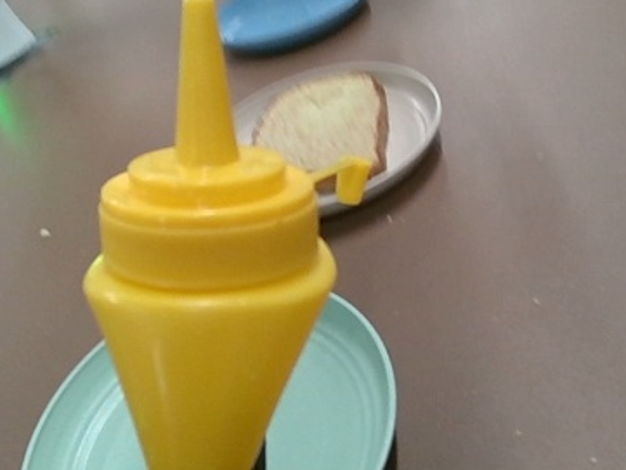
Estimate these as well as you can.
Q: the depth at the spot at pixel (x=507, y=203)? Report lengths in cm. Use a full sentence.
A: From the viewpoint of this photo, the spot at pixel (x=507, y=203) is 43.7 cm away.
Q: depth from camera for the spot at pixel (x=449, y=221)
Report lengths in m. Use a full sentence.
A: The z-distance from the camera to the spot at pixel (x=449, y=221) is 0.439 m.
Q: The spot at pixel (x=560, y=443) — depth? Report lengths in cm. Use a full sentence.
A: Along the camera's viewing axis, the spot at pixel (x=560, y=443) is 30.6 cm out.
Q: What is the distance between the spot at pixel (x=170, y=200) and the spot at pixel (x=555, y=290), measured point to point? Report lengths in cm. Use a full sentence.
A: The distance of the spot at pixel (x=170, y=200) from the spot at pixel (x=555, y=290) is about 31.3 cm.
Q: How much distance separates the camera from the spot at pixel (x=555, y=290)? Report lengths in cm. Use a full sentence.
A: The spot at pixel (x=555, y=290) lies at roughly 37.3 cm from the camera.
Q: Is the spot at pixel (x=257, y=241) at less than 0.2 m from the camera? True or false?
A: true
